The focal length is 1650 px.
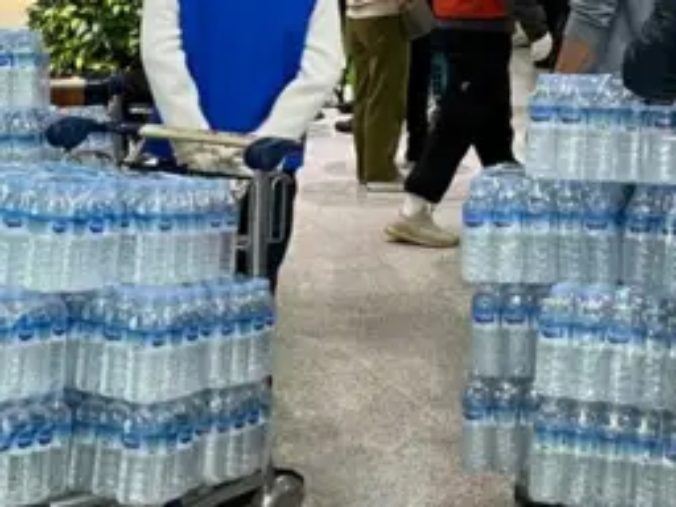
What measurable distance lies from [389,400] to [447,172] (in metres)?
2.08

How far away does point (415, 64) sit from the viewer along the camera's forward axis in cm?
880

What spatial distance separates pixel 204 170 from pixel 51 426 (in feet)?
2.82

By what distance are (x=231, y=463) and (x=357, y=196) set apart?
15.3ft

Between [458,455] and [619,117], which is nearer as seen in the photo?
[619,117]

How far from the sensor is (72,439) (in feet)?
10.5

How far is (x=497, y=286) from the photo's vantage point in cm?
337

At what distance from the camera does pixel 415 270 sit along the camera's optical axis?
6.57m

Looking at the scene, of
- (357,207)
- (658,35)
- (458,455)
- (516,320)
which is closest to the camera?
(658,35)

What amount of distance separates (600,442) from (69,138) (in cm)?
138

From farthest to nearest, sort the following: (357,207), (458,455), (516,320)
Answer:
(357,207), (458,455), (516,320)

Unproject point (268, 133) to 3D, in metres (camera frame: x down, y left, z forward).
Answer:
(-0.28, 0.16, 3.84)

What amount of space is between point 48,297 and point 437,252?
395 cm

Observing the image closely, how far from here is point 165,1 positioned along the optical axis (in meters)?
3.83

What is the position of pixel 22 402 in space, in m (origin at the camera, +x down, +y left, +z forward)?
(0.28, 0.59, 3.06)

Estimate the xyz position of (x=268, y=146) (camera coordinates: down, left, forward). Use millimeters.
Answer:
(-222, 145, 3410)

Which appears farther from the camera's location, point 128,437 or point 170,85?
point 170,85

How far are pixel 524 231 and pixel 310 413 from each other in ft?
5.47

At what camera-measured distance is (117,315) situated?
309 cm

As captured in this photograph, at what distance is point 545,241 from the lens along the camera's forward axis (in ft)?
10.9

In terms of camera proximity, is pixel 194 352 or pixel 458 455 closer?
pixel 194 352

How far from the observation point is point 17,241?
3.04 metres

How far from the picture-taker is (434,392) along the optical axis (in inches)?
199
